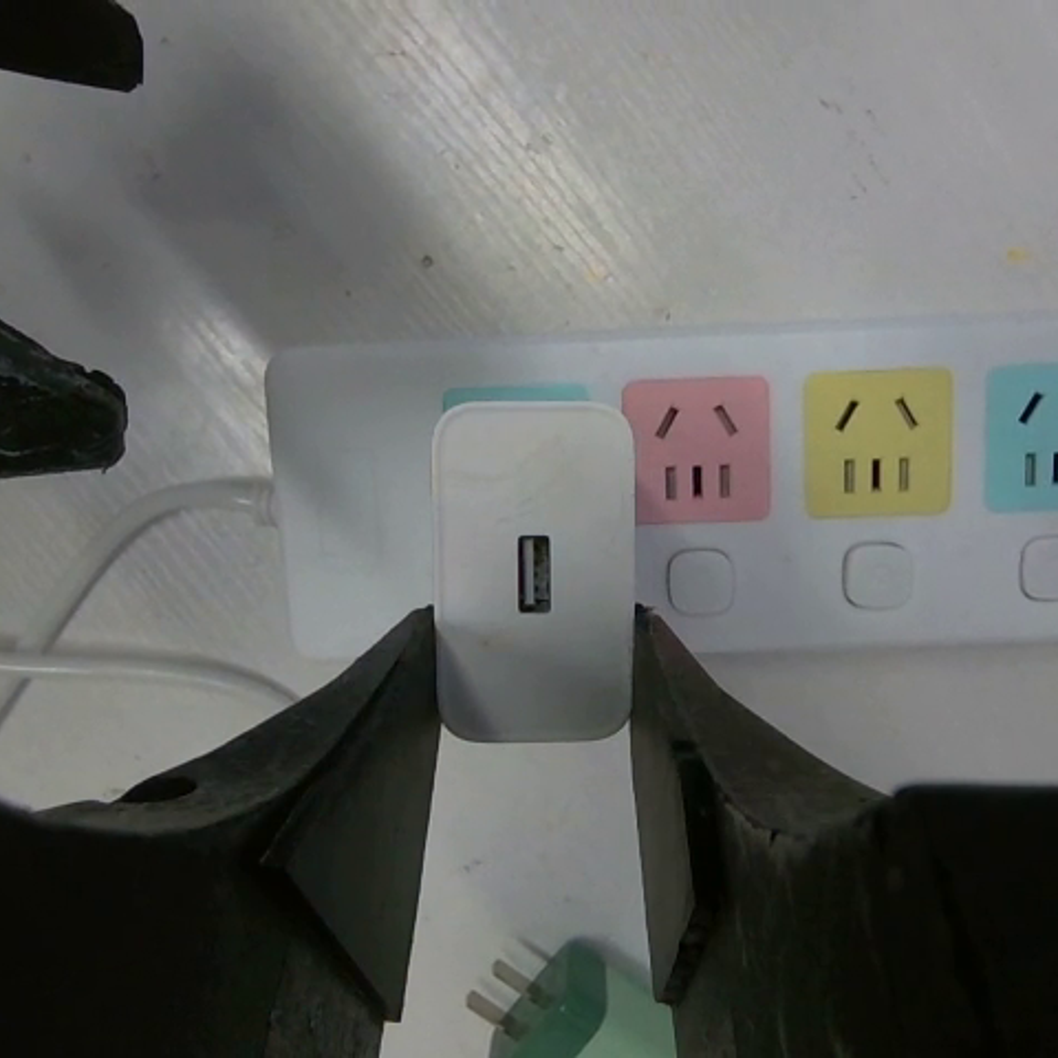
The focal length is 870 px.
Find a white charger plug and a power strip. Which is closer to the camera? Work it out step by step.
White charger plug: pixel (532, 479), depth ≈ 13.4 cm
Power strip: pixel (1030, 479), depth ≈ 20.1 cm
Comparison: 13.4 < 20.1
Answer: white charger plug
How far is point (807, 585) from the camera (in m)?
0.21
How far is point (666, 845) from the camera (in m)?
0.09
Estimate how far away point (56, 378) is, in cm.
10.3
